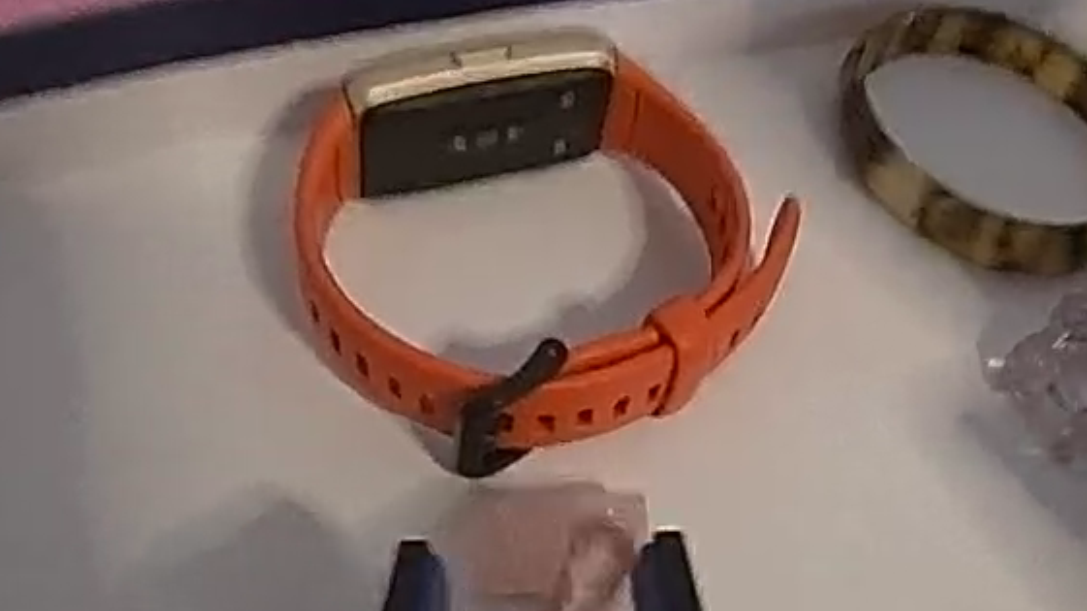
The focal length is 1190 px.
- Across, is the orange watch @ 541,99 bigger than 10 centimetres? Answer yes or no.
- No.
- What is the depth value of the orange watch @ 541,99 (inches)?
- Approx. 7.1 inches.
